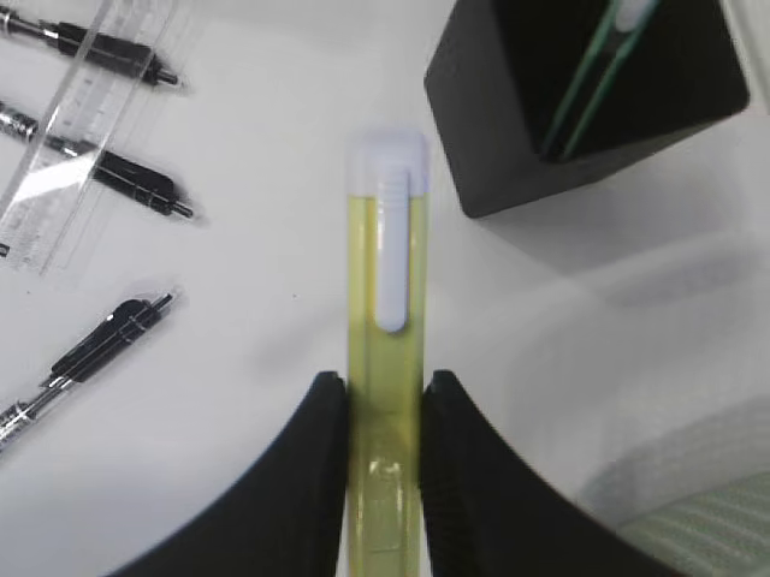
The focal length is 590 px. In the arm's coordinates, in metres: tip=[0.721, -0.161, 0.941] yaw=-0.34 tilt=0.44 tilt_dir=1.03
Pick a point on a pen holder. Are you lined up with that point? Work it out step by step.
Pen holder: at (505, 134)
Spot straight below the gripper: (381, 389)
Offset right in the image ~ 0.051 m
Offset up in the image ~ 0.070 m
Image right, in the arm's axes = (cos(yaw), sin(yaw)) = (cos(-0.34), sin(-0.34)) = (0.943, -0.333)
Image up, in the arm's axes = (-sin(yaw), cos(yaw)) = (0.333, 0.943)
Move = offset right * image right + offset up * image up = 0.051 * (0.943, -0.333) + 0.070 * (0.333, 0.943) = (0.071, 0.049) m
Target = tip + move = (0.721, -0.161) + (0.071, 0.049) = (0.792, -0.112) m
Distance to move = sqrt(0.071**2 + 0.049**2) = 0.086 m
Lined up (within 0.02 m)? 0.086 >= 0.02, so no
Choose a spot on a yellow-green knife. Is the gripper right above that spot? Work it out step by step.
Yellow-green knife: at (385, 277)
Spot straight below the gripper: (381, 389)
Offset right in the image ~ -0.001 m
Offset up in the image ~ 0.023 m
Image right, in the arm's axes = (cos(yaw), sin(yaw)) = (cos(-0.34), sin(-0.34)) = (0.943, -0.333)
Image up, in the arm's axes = (-sin(yaw), cos(yaw)) = (0.333, 0.943)
Move = offset right * image right + offset up * image up = -0.001 * (0.943, -0.333) + 0.023 * (0.333, 0.943) = (0.007, 0.022) m
Target = tip + move = (0.721, -0.161) + (0.007, 0.022) = (0.728, -0.139) m
Distance to move = sqrt(0.007**2 + 0.022**2) = 0.023 m
Lined up (within 0.02 m)? 0.023 >= 0.02, so no
